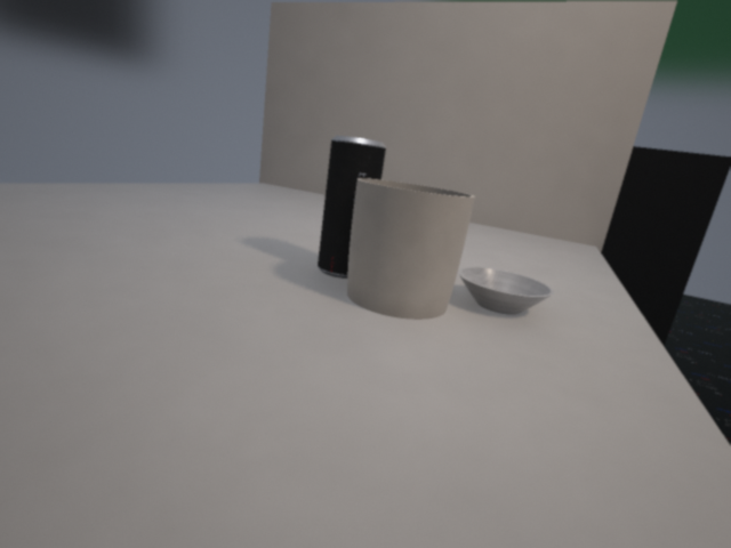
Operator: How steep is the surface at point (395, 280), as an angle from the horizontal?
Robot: 87 deg
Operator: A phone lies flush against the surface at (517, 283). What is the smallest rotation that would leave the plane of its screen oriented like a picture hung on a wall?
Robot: 41 deg
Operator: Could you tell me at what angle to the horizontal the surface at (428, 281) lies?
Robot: 87 deg
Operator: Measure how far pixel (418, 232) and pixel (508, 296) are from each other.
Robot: 10 cm
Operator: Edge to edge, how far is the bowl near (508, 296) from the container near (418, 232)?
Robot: 1 cm
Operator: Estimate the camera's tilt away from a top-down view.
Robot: 74 deg
